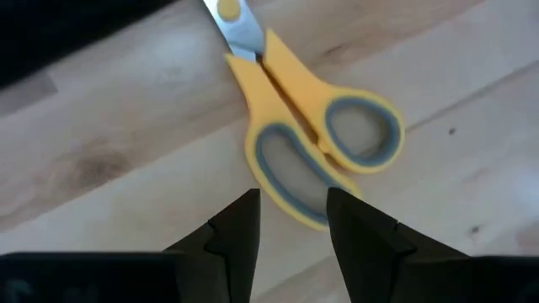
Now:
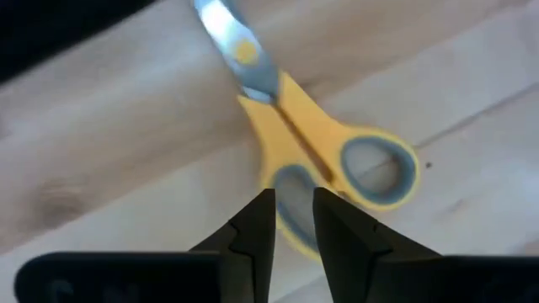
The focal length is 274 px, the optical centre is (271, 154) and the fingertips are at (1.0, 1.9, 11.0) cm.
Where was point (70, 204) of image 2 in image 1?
[114, 161]
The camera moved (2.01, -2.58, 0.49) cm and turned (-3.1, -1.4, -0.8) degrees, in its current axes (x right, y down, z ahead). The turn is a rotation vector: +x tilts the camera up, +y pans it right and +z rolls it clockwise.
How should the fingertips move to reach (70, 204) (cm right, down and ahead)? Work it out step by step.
Same point in image 1: (114, 161)
Lens distortion: small
With the camera's turn undone = (114, 161) rotated by (3.1, 1.4, 0.8) degrees = (123, 144)
Parallax in y = 144 - 204 = -60 px
Pixels from centre = 144 - 154 = -10 px
Depth = (focal length * move down - pixels from centre * move ahead) / parallax = (274 * (-2.58) - (-10) * 0.49) / (-60) = (-706.92 - (-4.9)) / (-60) = -702.02 / (-60) = 11.7 cm
Right of the camera = (x - centre x) * depth / focal length = (70 - 271) * 11.7 / 274 = -8.6 cm
Down from the camera = (y - centre y) * depth / focal length = (204 - 154) * 11.7 / 274 = 2.1 cm
Offset = (right, down, depth) - fingertips = (-8.6, 2.1, 11.7) - (1.0, 1.9, 11.0) = (-9.6, 0.2, 0.7) cm
Would the fingertips close on that exact spot? no
